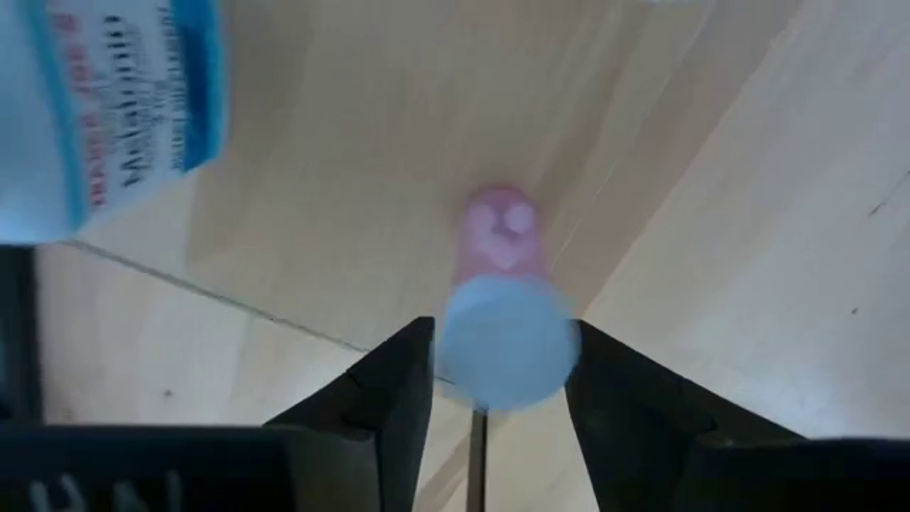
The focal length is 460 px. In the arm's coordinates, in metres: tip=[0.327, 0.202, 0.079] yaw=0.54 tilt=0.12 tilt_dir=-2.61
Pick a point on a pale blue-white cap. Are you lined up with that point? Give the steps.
Pale blue-white cap: at (504, 326)
Where the gripper would land: (501, 340)
Gap right in the picture ≈ 0.001 m
Gap up in the picture ≈ 0.013 m
Picture right, in the arm's axes = (cos(yaw), sin(yaw)) = (cos(0.54), sin(0.54)) = (0.858, 0.514)
Picture up, in the arm's axes = (-sin(yaw), cos(yaw)) = (-0.514, 0.858)
Move = gap right × picture right + gap up × picture up = 0.001 × (0.858, 0.514) + 0.013 × (-0.514, 0.858) = (-0.006, 0.012) m
Goal = tip + move = (0.327, 0.202) + (-0.006, 0.012) = (0.321, 0.214) m
Distance to move = √((-0.006)² + 0.012²) = 0.013 m
Lined up (within 0.02 m)? 0.013 < 0.02, so yes
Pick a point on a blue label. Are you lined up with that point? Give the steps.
Blue label: at (115, 105)
Where the gripper would land: (501, 340)
Gap right in the picture ≈ -0.076 m
Gap up in the picture ≈ 0.054 m
Picture right, in the arm's axes = (cos(yaw), sin(yaw)) = (cos(0.54), sin(0.54)) = (0.858, 0.514)
Picture up, in the arm's axes = (-sin(yaw), cos(yaw)) = (-0.514, 0.858)
Move = gap right × picture right + gap up × picture up = -0.076 × (0.858, 0.514) + 0.054 × (-0.514, 0.858) = (-0.093, 0.007) m
Goal = tip + move = (0.327, 0.202) + (-0.093, 0.007) = (0.234, 0.209) m
Distance to move = √((-0.093)² + 0.007²) = 0.093 m
Lined up (within 0.02 m)? 0.093 ≥ 0.02, so no
